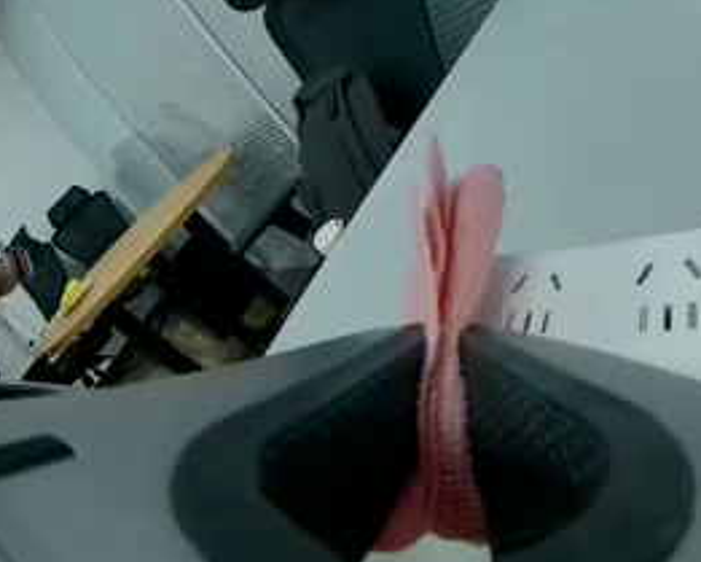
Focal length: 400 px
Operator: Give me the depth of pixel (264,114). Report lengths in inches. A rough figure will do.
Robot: 52 inches
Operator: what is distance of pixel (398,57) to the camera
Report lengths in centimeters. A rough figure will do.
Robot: 68 centimeters
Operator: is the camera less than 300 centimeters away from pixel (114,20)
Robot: yes
